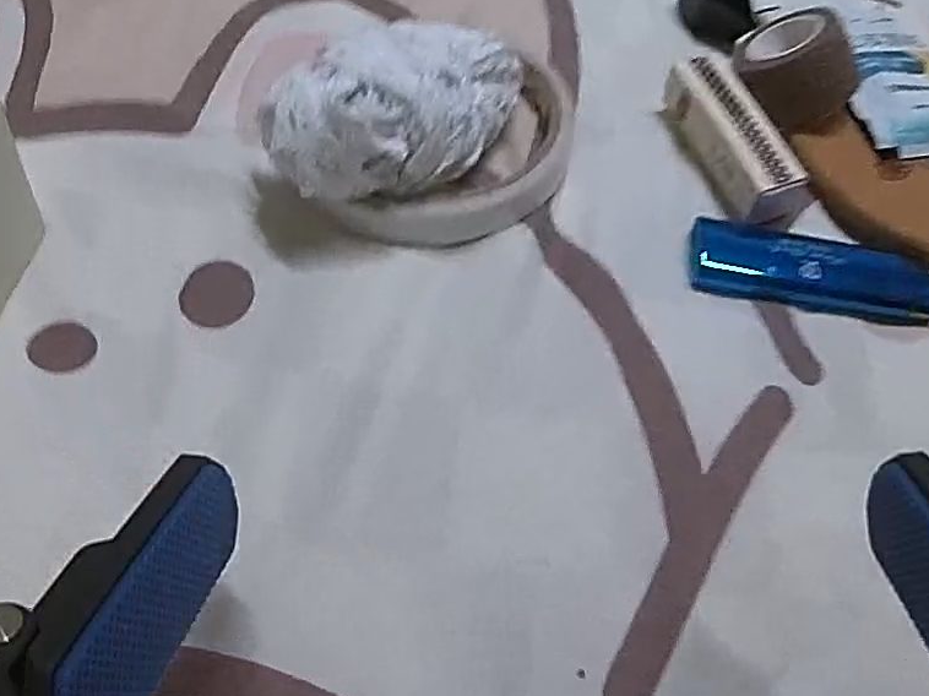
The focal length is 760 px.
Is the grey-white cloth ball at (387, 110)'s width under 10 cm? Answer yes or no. Yes.
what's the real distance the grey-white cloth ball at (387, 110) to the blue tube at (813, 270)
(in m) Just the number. 0.124
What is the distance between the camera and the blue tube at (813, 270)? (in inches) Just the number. 8.1
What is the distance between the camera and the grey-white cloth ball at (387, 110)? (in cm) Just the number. 17.6
